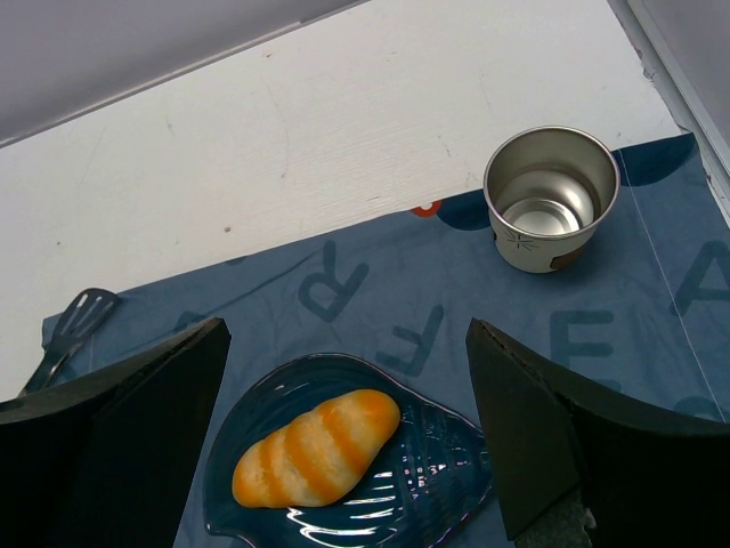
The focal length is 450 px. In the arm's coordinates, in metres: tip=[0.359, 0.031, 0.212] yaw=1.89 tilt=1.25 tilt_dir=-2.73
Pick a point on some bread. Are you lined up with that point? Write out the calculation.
Bread: pixel (317, 446)
Going straight down, the gripper lands at: (429, 393)
Error right in the picture ≈ -0.070 m
Error up in the picture ≈ -0.037 m
Picture right, in the arm's axes = (cos(yaw), sin(yaw)) = (cos(1.89), sin(1.89)) = (-0.314, 0.949)
Picture up, in the arm's axes = (-sin(yaw), cos(yaw)) = (-0.949, -0.314)
Move = error right × picture right + error up × picture up = -0.070 × (-0.314, 0.949) + (-0.037) × (-0.949, -0.314) = (0.057, -0.055) m
Goal = tip + move = (0.359, 0.031) + (0.057, -0.055) = (0.416, -0.024) m
Length of the move = √(0.057² + (-0.055)²) = 0.079 m
Lined up (within 0.02 m)? 0.079 ≥ 0.02, so no
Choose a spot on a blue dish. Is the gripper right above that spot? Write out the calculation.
Blue dish: pixel (451, 462)
Going straight down, the gripper lands at: (429, 393)
Error right in the picture ≈ 0.014 m
Error up in the picture ≈ -0.047 m
Picture right, in the arm's axes = (cos(yaw), sin(yaw)) = (cos(1.89), sin(1.89)) = (-0.314, 0.949)
Picture up, in the arm's axes = (-sin(yaw), cos(yaw)) = (-0.949, -0.314)
Move = error right × picture right + error up × picture up = 0.014 × (-0.314, 0.949) + (-0.047) × (-0.949, -0.314) = (0.040, 0.028) m
Goal = tip + move = (0.359, 0.031) + (0.040, 0.028) = (0.399, 0.059) m
Length of the move = √(0.040² + 0.028²) = 0.049 m
Lined up (within 0.02 m)? 0.049 ≥ 0.02, so no
